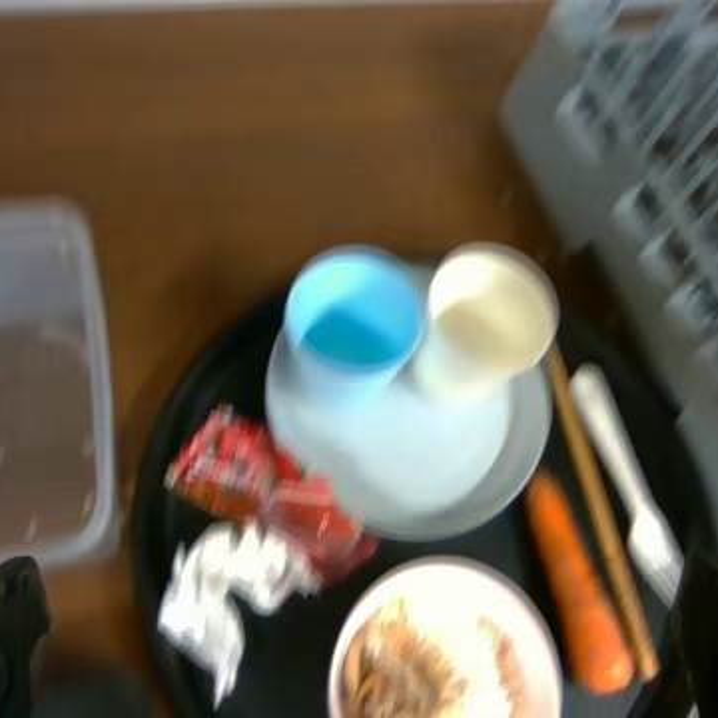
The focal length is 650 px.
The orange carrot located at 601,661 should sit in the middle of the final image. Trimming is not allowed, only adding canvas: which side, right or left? right
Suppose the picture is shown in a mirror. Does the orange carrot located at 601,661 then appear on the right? no
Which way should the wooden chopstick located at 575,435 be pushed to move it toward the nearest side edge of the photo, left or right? right
